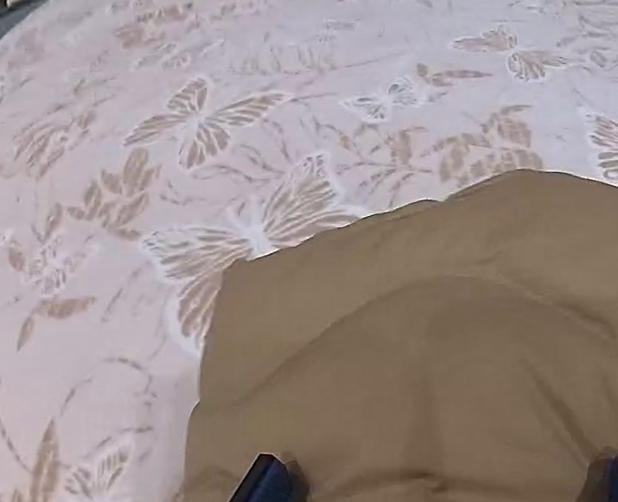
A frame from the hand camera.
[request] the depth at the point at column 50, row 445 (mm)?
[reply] 268mm
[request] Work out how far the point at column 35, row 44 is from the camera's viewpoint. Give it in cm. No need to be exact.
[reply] 85cm
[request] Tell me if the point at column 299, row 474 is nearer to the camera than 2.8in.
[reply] No
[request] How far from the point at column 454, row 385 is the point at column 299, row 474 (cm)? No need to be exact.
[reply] 4cm
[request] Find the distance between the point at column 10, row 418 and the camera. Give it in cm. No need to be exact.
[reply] 29cm
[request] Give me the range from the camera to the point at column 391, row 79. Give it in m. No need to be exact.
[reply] 0.46m
